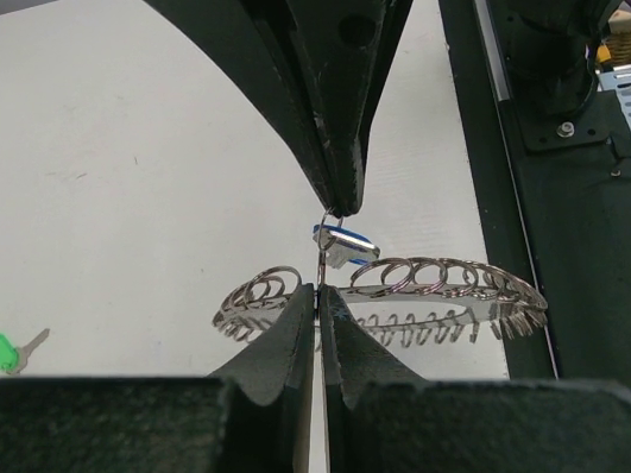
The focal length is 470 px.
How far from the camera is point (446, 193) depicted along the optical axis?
0.420 meters

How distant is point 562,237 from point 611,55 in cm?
19.1

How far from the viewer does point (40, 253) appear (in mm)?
501

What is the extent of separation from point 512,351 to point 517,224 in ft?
0.358

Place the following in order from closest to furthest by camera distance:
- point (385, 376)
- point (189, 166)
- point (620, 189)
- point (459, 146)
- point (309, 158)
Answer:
1. point (385, 376)
2. point (309, 158)
3. point (620, 189)
4. point (459, 146)
5. point (189, 166)

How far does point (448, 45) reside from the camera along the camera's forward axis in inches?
18.84

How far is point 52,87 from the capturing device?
0.593 metres

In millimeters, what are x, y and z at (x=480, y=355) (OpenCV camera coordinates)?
(131, 94, 364)

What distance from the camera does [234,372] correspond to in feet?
0.266

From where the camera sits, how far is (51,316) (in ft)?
1.540

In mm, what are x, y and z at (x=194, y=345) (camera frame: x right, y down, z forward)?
(-110, 99, 423)

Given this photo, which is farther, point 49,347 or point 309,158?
point 49,347

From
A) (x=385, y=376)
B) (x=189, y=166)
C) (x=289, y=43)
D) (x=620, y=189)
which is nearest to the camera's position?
(x=385, y=376)

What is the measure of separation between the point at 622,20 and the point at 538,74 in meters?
0.108

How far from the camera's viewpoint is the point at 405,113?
18.08 inches

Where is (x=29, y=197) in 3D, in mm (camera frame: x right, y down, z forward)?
(-328, -44, 534)

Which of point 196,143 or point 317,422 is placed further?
point 196,143

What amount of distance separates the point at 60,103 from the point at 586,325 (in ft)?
2.026

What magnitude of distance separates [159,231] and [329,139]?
38.1cm

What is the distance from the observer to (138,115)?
54.0 centimetres

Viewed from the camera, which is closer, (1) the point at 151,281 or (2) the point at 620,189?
(2) the point at 620,189

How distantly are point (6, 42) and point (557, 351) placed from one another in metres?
0.772

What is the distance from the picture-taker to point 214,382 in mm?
35
